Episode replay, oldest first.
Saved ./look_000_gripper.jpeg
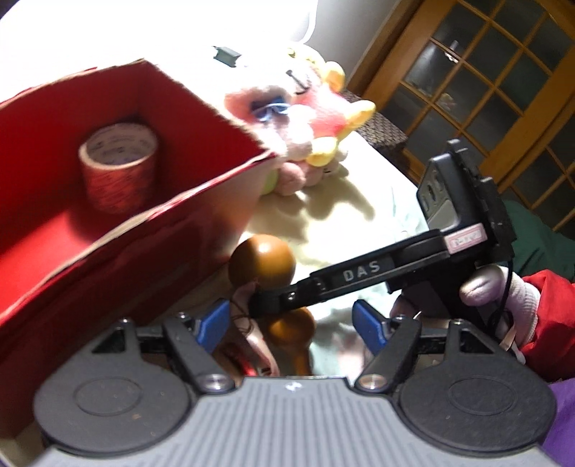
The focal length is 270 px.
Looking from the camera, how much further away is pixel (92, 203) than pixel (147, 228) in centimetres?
Around 10.8 centimeters.
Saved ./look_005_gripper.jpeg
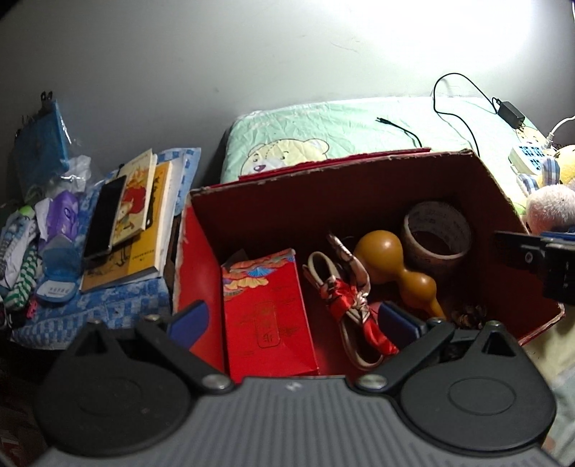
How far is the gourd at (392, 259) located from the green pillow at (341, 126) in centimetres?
Around 33.4 centimeters.
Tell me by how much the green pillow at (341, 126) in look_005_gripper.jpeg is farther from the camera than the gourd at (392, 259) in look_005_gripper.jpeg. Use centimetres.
Around 22.9 centimeters.
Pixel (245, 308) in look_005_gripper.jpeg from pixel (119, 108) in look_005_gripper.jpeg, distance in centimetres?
Around 57.9 centimeters.
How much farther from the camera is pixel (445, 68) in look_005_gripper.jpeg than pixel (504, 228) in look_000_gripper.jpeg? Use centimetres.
35.0 centimeters.
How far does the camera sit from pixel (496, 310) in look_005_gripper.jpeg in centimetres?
Around 21.9 centimeters.
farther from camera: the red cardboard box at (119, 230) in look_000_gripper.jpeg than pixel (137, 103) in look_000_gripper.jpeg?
No.
